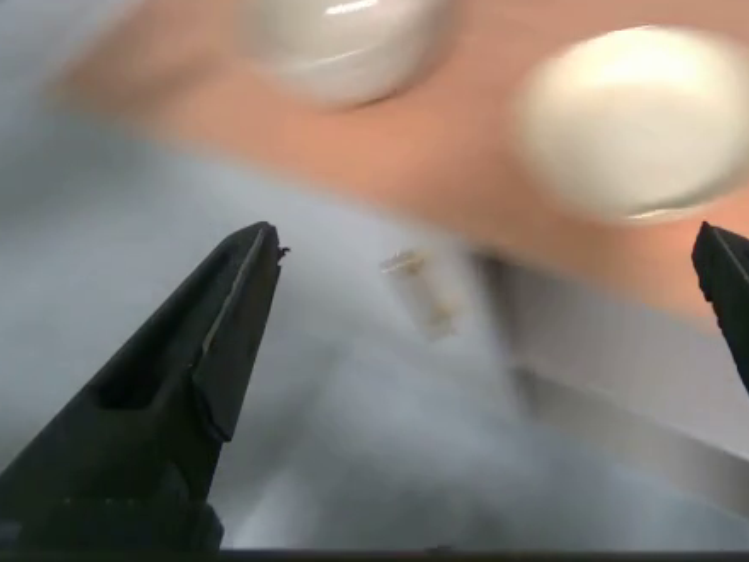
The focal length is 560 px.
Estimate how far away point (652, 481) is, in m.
0.91
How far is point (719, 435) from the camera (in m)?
0.57
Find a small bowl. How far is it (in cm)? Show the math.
Pixel: (346, 5)
Edge pixels: (245, 27), (440, 27)
Span in the image = 440 - 245 = 195 px
Physical span ≈ 14.3 cm
Depth = focal length * physical span / span in the image = 560 * 14.3 / 195 = 41.1 cm
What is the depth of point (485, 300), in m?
0.51
